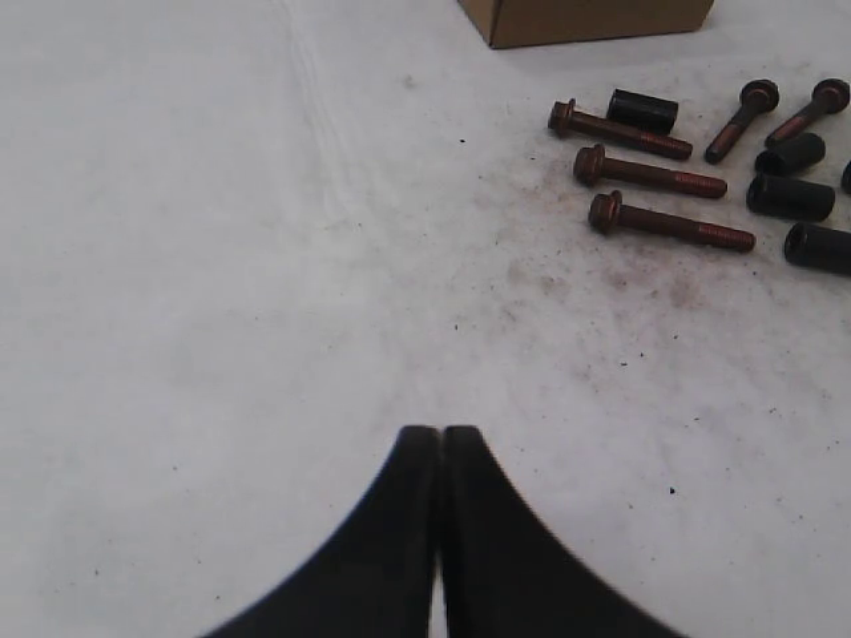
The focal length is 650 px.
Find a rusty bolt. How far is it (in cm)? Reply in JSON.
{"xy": [592, 165], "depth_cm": 30.7}
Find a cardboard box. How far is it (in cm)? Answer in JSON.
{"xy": [509, 23], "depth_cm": 38.1}
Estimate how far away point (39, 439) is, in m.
0.205
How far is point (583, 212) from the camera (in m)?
0.304
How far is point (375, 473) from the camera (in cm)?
20.9
